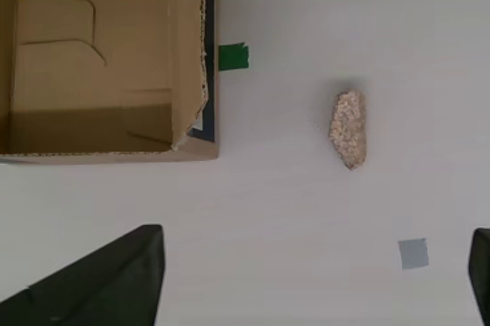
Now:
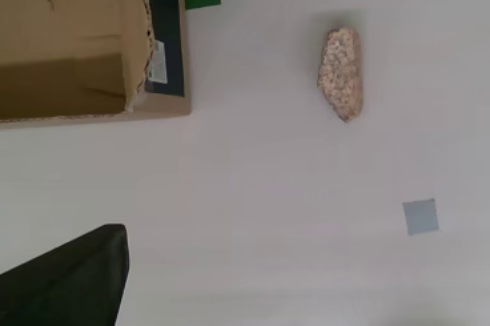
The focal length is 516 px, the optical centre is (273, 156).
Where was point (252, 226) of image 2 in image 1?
[266, 259]
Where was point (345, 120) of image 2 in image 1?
[350, 168]
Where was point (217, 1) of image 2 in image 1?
[245, 65]
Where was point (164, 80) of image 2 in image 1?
[200, 127]
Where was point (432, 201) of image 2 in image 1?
[423, 240]
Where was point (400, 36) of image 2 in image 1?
[398, 101]
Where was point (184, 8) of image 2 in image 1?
[217, 69]
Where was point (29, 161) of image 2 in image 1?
[72, 195]
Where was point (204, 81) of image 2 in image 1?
[230, 132]
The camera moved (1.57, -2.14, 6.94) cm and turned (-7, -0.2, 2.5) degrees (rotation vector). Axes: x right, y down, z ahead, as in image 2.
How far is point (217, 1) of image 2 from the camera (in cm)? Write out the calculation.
Same point in image 1: (245, 65)
Lens distortion: small
Corrected for the turn = (245, 65) rotated by (7, 0.2, -2.5) degrees = (241, 0)
Shift in x = 241 - 217 = 24 px
Pixels from centre = 241 - 273 = -32 px
Depth = (focal length · move right - pixels from centre · move ahead) / shift = (516 · 1.57 - (-32) · 6.94) / 24 = (810.12 - (-222.08)) / 24 = 1032.2 / 24 = 43.0 cm
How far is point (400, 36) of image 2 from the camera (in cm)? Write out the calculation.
Same point in image 1: (398, 101)
Lens distortion: small
Corrected for the turn = (398, 101) rotated by (7, 0.2, -2.5) degrees = (399, 30)
Shift in y = 30 - 36 = -6 px, too small to triangulate
Depth ≈ 39.9 cm
